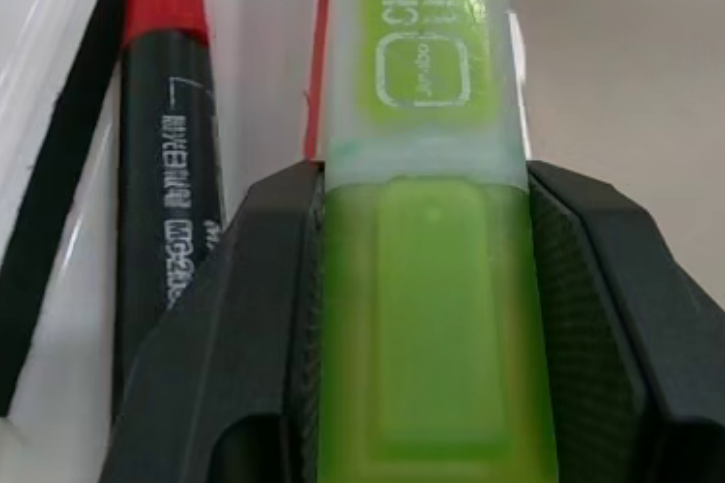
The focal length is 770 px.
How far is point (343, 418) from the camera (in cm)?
7.8
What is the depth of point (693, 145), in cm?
14.6
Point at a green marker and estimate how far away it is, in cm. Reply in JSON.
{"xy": [434, 402], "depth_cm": 7.7}
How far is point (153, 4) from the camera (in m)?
0.16
